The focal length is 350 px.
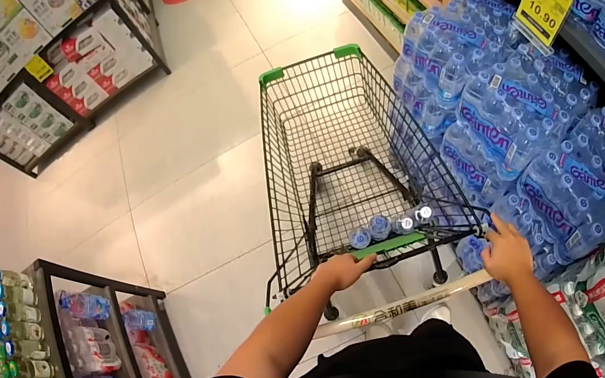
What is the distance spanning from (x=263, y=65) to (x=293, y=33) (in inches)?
16.56

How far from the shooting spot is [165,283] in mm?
1748

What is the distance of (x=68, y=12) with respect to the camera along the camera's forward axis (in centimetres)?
159.3

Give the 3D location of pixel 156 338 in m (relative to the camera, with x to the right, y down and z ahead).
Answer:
(-0.736, 0.748, 1.509)

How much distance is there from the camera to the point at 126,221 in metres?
2.003

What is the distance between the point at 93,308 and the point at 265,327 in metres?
1.101

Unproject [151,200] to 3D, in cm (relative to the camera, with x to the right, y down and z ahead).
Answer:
(-95.9, 7.4, 205.0)

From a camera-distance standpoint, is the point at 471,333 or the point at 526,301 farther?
the point at 471,333

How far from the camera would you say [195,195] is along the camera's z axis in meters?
1.959

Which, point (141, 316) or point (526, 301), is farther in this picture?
point (141, 316)

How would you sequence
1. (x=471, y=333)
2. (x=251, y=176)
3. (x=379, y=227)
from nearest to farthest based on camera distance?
(x=379, y=227) < (x=471, y=333) < (x=251, y=176)

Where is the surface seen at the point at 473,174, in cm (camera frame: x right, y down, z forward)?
(52.7, -4.7, 97.6)

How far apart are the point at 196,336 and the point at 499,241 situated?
61.46 inches

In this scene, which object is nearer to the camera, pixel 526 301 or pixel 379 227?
pixel 526 301

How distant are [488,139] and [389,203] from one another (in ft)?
1.541

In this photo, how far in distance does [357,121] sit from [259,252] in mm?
859

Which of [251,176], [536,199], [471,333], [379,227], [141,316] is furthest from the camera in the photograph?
[251,176]

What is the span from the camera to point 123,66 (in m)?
2.221

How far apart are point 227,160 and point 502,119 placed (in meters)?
1.549

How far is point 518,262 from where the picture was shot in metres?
0.520

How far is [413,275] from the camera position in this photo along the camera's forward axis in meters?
1.461

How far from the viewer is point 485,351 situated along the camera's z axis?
49.94 inches

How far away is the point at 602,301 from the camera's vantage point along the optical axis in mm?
513
